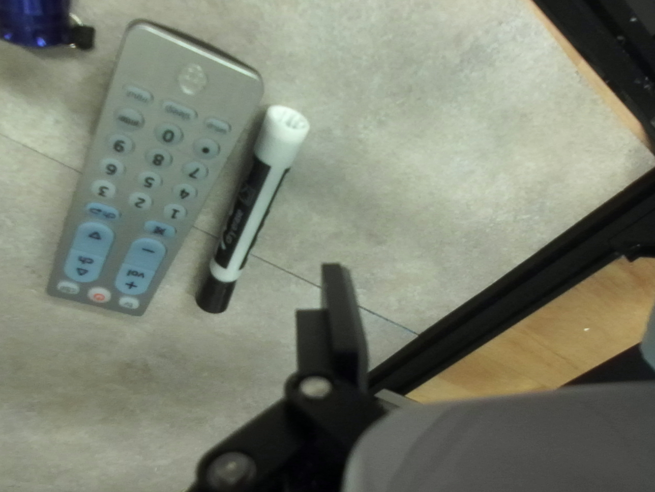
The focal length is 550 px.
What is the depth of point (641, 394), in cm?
8.2
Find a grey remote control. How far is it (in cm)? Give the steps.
Pixel: (183, 92)
Endpoints: (87, 154), (208, 192)
Span in the image = sqrt((208 - 87)**2 + (192 - 154)**2) = 127 px
Actual span ~ 4.7 cm
Distance from the camera = focal length * actual span / span in the image = 550 * 4.7 / 127 = 20.4 cm
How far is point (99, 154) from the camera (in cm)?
20.7
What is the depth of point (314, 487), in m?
0.107
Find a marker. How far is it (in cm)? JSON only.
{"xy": [285, 126], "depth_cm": 21.6}
